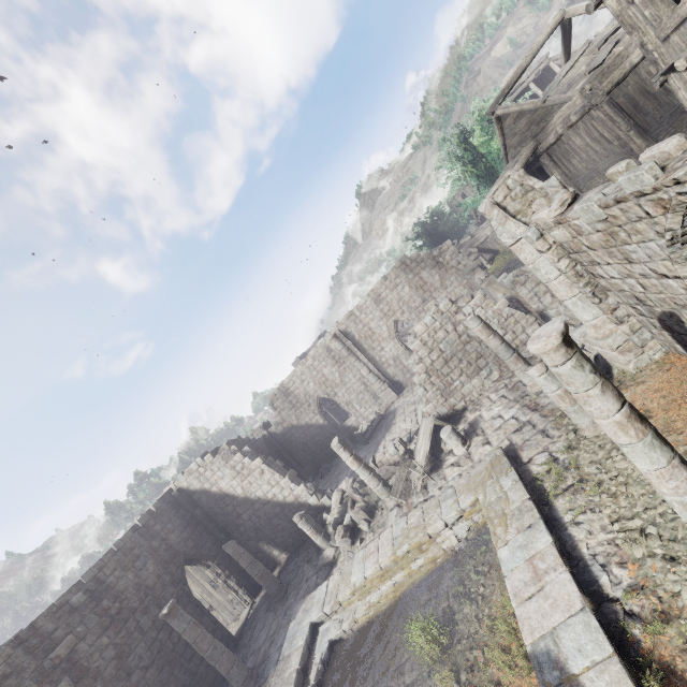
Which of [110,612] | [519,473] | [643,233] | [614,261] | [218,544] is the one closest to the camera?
[643,233]

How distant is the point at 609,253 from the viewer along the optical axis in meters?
6.81

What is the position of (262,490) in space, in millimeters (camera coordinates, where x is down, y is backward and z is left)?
(7418, -17391, 4103)

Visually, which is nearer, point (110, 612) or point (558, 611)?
point (558, 611)

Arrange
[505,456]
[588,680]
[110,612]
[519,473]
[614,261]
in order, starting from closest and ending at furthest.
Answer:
[588,680]
[614,261]
[519,473]
[505,456]
[110,612]

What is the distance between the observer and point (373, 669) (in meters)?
8.56

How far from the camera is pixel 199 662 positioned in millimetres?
13562

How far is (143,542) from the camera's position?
50.3 feet

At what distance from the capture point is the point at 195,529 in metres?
17.5

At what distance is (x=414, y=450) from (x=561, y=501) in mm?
7290

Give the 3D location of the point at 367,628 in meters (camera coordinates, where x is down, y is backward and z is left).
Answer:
(8.13, -9.80, -0.69)

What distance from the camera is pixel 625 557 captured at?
18.9ft

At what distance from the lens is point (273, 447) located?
27.2 metres

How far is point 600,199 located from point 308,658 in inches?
549

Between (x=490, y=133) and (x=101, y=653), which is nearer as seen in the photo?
(x=101, y=653)

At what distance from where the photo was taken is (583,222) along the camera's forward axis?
6.72 metres

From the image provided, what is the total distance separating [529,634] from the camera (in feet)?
18.7

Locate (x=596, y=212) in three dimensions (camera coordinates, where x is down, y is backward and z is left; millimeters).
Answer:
(-2327, -6078, -4473)

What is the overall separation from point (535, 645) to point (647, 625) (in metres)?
1.67

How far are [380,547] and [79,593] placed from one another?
11.1m

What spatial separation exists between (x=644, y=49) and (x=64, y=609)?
25.3 m

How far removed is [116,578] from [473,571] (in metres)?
13.9

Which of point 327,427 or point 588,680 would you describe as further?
point 327,427
